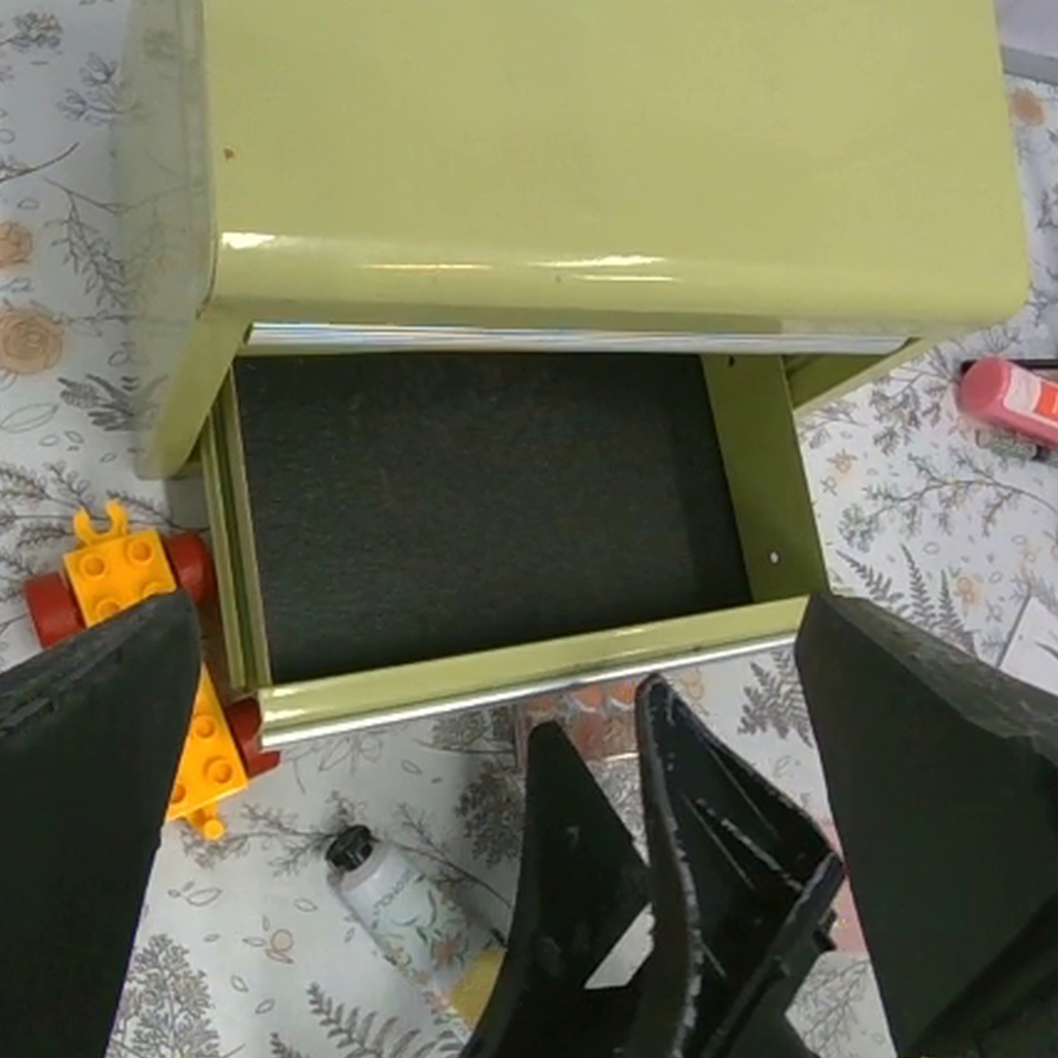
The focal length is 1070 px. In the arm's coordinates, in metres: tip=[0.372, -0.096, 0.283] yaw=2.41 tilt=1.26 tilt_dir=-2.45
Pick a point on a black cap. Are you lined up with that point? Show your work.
Black cap: at (348, 848)
Spot straight below the gripper: (220, 770)
Gap right in the picture ≈ 0.048 m
Gap up in the picture ≈ -0.023 m
Picture right, in the arm's axes = (cos(yaw), sin(yaw)) = (cos(2.41), sin(2.41)) = (-0.744, 0.668)
Picture up, in the arm's axes = (-sin(yaw), cos(yaw)) = (-0.668, -0.744)
Move = gap right · picture right + gap up · picture up = 0.048 · (-0.744, 0.668) + (-0.023) · (-0.668, -0.744) = (-0.020, 0.049) m
New position = tip + move = (0.372, -0.096) + (-0.020, 0.049) = (0.352, -0.047) m
Length of the move = √((-0.020)² + 0.049²) = 0.053 m
Lined up (within 0.02 m)? 0.053 ≥ 0.02, so no
